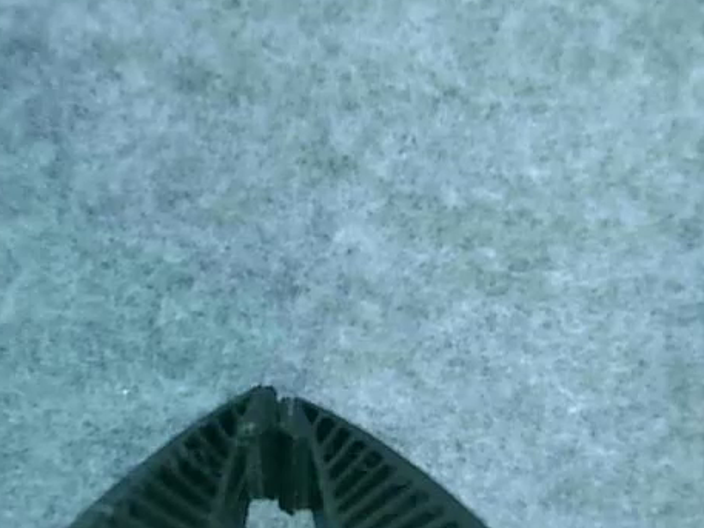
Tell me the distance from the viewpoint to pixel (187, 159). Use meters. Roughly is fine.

It's roughly 0.14 meters from the lens.

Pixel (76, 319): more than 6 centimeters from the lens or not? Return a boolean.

true

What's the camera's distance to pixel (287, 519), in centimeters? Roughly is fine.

Estimated at 13 centimeters.

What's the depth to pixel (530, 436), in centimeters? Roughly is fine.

It's about 13 centimeters away.

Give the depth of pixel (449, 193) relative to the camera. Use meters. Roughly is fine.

It's 0.14 meters away.

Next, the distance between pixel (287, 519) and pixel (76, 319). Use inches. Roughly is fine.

Close to 2 inches.

